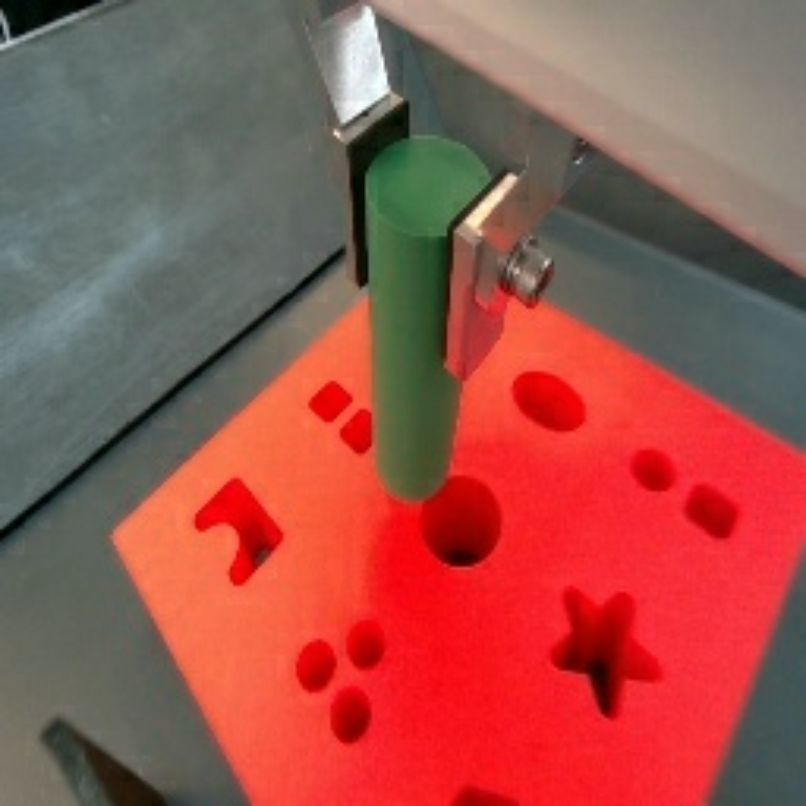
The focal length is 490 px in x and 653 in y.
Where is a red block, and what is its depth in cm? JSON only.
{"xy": [590, 606], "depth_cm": 18.8}
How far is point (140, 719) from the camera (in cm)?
22.8
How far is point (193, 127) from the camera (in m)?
0.37
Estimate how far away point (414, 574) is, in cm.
20.0
